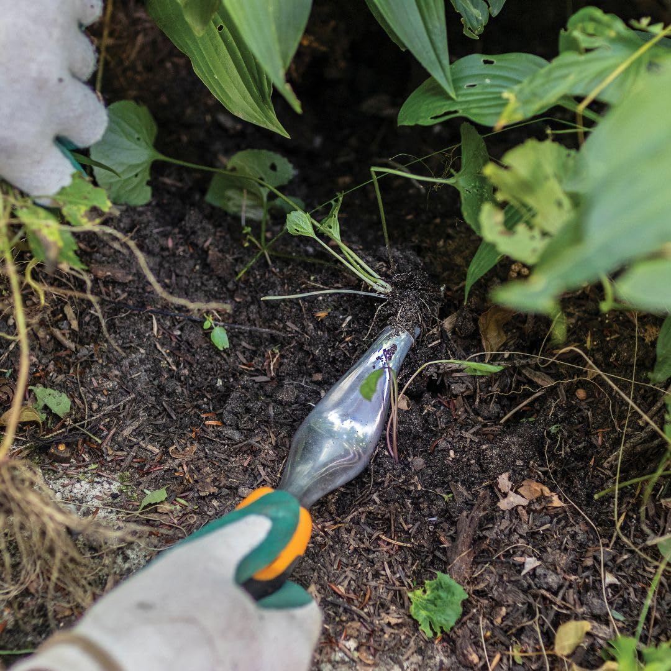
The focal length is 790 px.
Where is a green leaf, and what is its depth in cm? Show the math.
Location: (470, 89)
Edges: (397, 120), (544, 59)
Size in the image = √((544 - 397)² + (120 - 59)²) = 159 px
True size ≈ 10.0 cm
Distance from the camera = focal length · true size / size in the image = 790 · 10.0 / 159 = 49.7 cm
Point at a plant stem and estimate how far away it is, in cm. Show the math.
Location: (321, 292)
Edges: (261, 299), (386, 296)
Size in the image = √((386 - 261)² + (299 - 296)²) = 125 px
True size ≈ 9.3 cm
Distance from the camera = focal length · true size / size in the image = 790 · 9.3 / 125 = 58.8 cm
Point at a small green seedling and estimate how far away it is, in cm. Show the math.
Location: (437, 604)
Edges: (422, 630), (452, 578)
Size in the image = √((452 - 422)² + (630 - 578)²) = 60 px
True size ≈ 3.8 cm
Distance from the camera = focal length · true size / size in the image = 790 · 3.8 / 60 = 50.0 cm
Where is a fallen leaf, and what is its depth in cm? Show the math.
Location: (493, 328)
Edges: (486, 360), (497, 305)
Size in the image = √((497 - 486)² + (360 - 305)²) = 56 px
True size ≈ 4.1 cm
Distance from the camera = focal length · true size / size in the image = 790 · 4.1 / 56 = 57.8 cm
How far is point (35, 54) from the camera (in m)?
0.45
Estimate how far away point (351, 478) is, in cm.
54.3
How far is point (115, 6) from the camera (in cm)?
68.6
